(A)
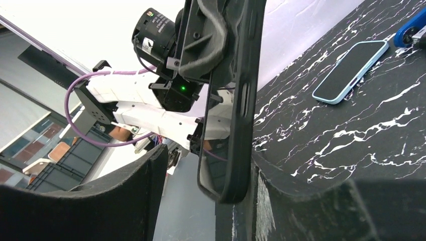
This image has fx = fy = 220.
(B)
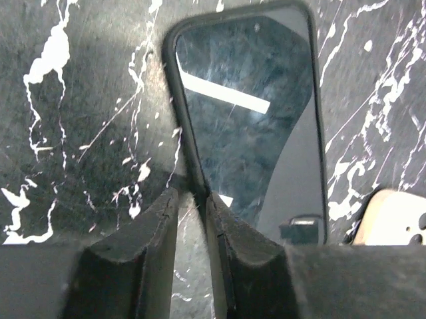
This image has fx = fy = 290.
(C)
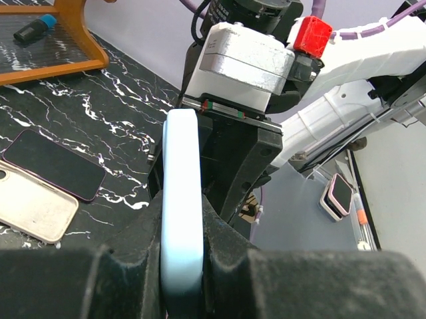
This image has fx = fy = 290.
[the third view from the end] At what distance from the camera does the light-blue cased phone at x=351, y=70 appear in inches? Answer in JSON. {"result_in": 16.7}
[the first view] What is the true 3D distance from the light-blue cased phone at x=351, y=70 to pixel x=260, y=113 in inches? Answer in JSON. {"result_in": 9.9}
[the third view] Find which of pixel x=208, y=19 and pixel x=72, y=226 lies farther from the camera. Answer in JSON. {"result": "pixel x=72, y=226"}
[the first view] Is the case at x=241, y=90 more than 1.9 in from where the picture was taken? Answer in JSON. {"result": true}
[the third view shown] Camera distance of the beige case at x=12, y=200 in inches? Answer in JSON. {"result_in": 14.5}
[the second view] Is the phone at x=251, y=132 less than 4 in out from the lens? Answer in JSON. {"result": false}
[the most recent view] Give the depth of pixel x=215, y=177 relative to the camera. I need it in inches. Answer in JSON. {"result_in": 9.4}
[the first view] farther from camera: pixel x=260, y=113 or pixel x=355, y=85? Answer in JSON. {"result": "pixel x=260, y=113"}
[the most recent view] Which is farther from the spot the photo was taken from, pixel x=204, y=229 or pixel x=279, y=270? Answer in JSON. {"result": "pixel x=204, y=229"}
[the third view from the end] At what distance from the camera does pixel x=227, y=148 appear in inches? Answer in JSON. {"result_in": 4.4}
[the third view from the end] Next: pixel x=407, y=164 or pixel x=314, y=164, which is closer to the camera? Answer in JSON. {"result": "pixel x=407, y=164"}
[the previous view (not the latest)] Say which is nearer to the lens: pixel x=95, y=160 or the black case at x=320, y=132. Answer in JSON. {"result": "pixel x=95, y=160"}
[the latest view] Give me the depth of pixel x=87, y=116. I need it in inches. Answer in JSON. {"result_in": 20.8}
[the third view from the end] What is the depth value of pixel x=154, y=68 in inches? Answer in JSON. {"result_in": 15.0}
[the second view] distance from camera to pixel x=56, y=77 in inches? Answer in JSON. {"result_in": 4.9}
